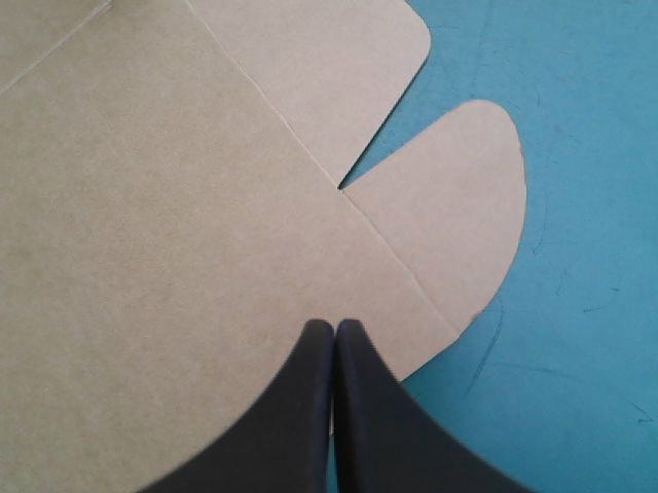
How far is the spot at 67,401 from where the picture was taken?
254 mm.

What is the true 3D distance from the spot at 67,401 to the spot at 622,131?
318 mm.

the camera and the spot at 475,109 less than 160 mm apart? True or false?
False.

What's the camera depth reading for the spot at 50,320?
272 mm.

How far into the scene is the spot at 169,122, counting from the camera?
287 mm.

What's the depth of the spot at 107,87 in this frame?
300 mm.

What's the range from the camera to the spot at 49,74?
304 mm.

What's the 3D distance the spot at 49,74 to the spot at 475,109?
249 mm.

